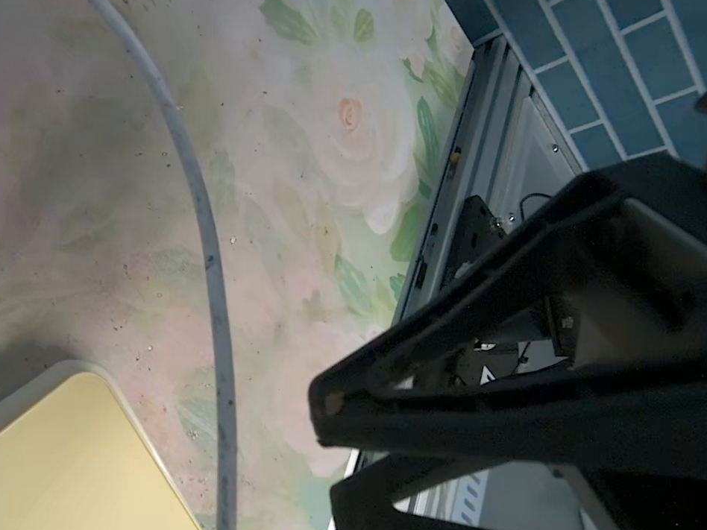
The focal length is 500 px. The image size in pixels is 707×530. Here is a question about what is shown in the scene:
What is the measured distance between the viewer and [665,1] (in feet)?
1.806

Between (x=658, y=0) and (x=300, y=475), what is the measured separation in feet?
1.682

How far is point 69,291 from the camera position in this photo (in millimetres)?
210

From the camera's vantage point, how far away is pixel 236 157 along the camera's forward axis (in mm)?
302

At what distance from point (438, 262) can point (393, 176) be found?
0.075m

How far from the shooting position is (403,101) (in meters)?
0.458

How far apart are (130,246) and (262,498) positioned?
0.154 metres

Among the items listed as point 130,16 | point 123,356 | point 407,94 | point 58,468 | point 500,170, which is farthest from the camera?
point 500,170

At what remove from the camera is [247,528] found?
0.268 m

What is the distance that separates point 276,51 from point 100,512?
11.20 inches

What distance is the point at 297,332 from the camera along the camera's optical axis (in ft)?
1.049

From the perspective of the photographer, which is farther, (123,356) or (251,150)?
(251,150)

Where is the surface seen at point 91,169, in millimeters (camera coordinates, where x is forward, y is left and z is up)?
(228, 130, 45)

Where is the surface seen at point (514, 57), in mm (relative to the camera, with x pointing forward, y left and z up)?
(608, -159, 203)

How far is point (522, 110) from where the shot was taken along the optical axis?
0.603 m

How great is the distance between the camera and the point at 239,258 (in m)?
0.293

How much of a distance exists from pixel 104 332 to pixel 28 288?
0.040 metres

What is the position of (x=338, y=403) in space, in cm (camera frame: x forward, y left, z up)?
(11.8, 0.4, -3.1)

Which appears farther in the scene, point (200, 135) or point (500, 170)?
point (500, 170)

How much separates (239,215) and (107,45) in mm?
112

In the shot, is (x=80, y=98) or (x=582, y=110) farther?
(x=582, y=110)

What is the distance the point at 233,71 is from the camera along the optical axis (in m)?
0.311

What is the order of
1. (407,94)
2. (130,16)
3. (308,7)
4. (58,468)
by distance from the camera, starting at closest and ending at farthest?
(58,468), (130,16), (308,7), (407,94)
